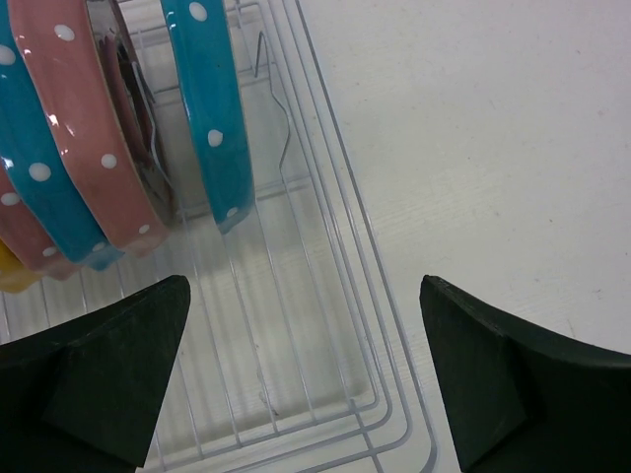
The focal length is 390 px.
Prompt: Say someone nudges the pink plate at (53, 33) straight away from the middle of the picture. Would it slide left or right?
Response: left

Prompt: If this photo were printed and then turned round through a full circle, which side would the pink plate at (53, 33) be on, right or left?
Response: left

